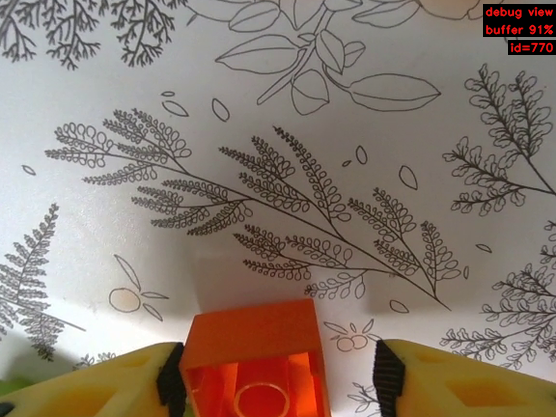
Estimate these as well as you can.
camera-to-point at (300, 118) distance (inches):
3.4
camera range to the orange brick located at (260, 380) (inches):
3.3
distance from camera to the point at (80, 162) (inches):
3.5
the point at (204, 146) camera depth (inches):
3.5
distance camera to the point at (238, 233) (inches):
3.8
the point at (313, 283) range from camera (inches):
4.0
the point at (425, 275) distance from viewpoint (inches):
4.0
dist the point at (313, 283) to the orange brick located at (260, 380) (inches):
1.1
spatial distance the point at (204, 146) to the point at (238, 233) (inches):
0.9
